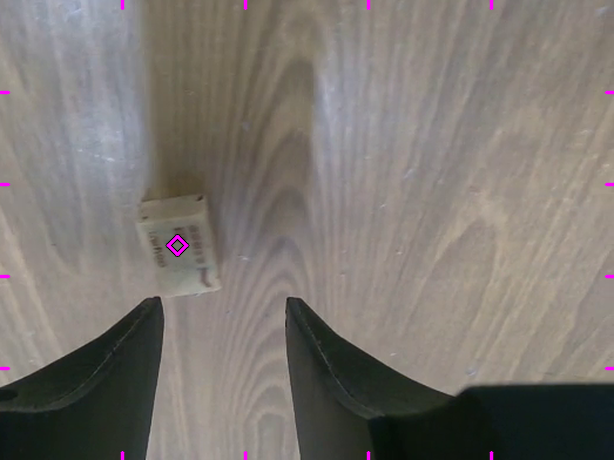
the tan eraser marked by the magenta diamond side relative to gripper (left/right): left
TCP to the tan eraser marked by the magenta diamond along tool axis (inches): 0.5
